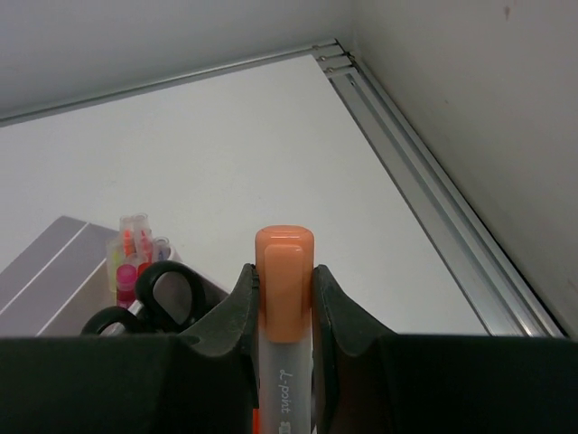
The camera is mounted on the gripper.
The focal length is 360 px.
Depth of point 445,286 from the viewer? In mm, please. -> 307 mm.
How far is point 237,223 from where the picture was taken? In mm, please. -> 348 mm.
the depth at point 489,248? In mm, please. -> 342 mm.
Along the viewing direction, how far away is point 263,255? In mm, please. -> 129 mm.
Guess how far point 453,212 is from the lens. In mm, please. -> 361 mm.
Report the depth value at point 493,61. In mm, please. -> 319 mm.
